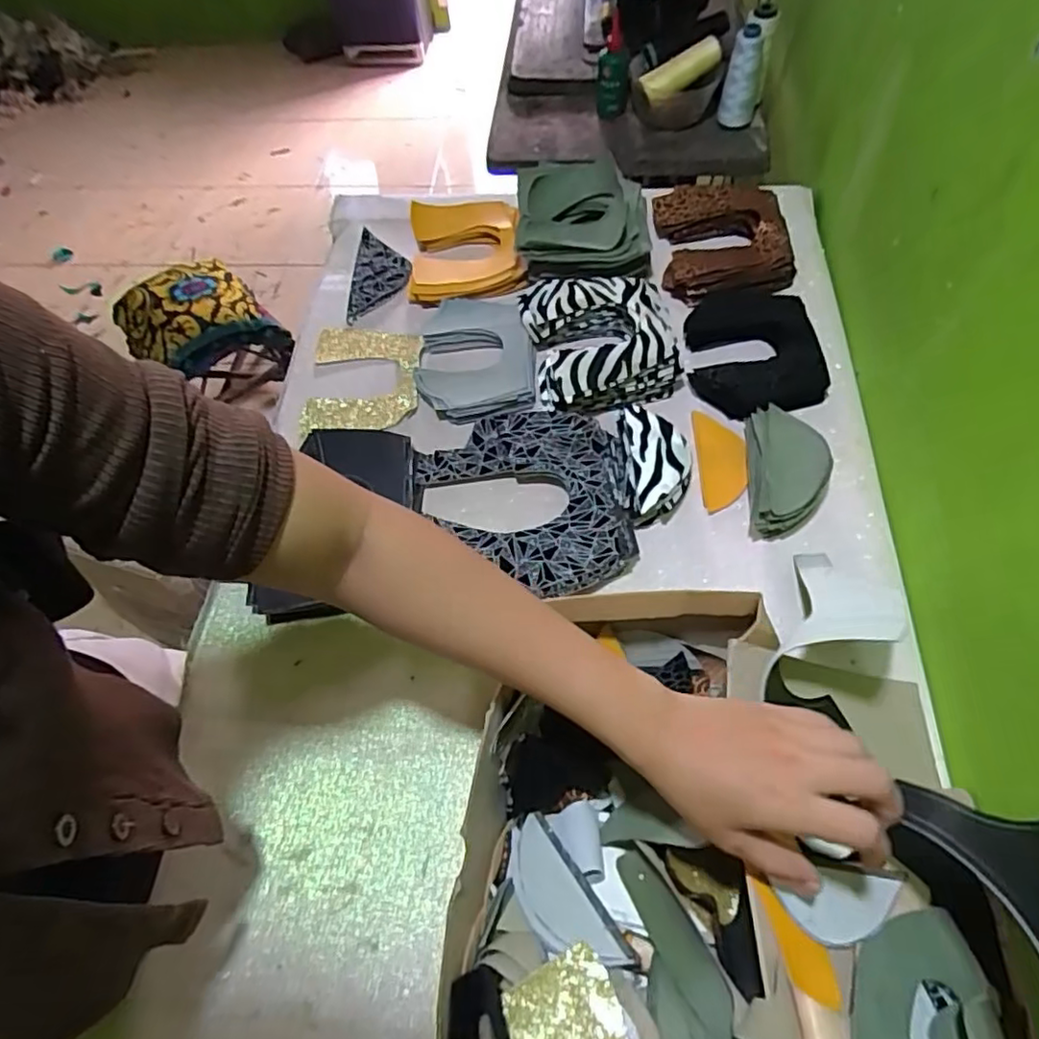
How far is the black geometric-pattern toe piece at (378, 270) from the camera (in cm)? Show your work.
Edges: (367, 227), (346, 323)
Real span ≈ 12.0 cm
Span in pixels = sqrt((367 - 346)^2 + (323 - 227)^2) = 98 px
Focal length ≈ 630 px
Depth = focal length * real span / span in pixels = 630 * 12.0 / 98 = 77.1 cm
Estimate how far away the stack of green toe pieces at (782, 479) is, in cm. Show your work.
Edges: (773, 405), (781, 536)
Real span ≈ 12.0 cm
Span in pixels = sqrt((781 - 773)^2 + (536 - 405)^2) = 131 px
Depth = focal length * real span / span in pixels = 630 * 12.0 / 131 = 57.7 cm
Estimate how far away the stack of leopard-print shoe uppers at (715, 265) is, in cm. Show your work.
Edges: (655, 231), (788, 231)
Real span ≈ 15.5 cm
Span in pixels = 788 - 655 = 133 px
Depth = focal length * real span / span in pixels = 630 * 15.5 / 133 = 73.4 cm
